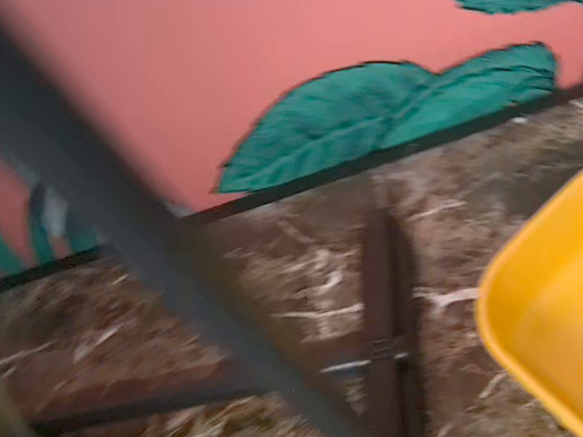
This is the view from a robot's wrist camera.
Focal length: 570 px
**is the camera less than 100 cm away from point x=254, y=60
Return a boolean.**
True

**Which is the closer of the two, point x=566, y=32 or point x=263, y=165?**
Point x=566, y=32

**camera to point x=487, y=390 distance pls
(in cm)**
About 36 cm

